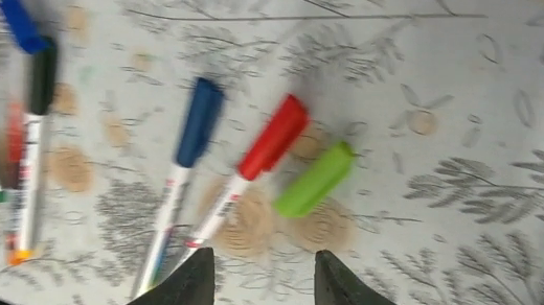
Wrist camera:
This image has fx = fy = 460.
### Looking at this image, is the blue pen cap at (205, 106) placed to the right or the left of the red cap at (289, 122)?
left

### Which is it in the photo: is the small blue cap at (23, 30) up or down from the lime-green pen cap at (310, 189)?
up

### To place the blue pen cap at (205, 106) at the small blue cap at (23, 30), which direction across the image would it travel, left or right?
left

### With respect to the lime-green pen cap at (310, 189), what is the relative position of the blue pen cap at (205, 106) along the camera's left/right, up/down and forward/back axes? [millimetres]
left by 45, up by 37, forward by 6

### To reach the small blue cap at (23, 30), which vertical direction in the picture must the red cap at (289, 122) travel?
up

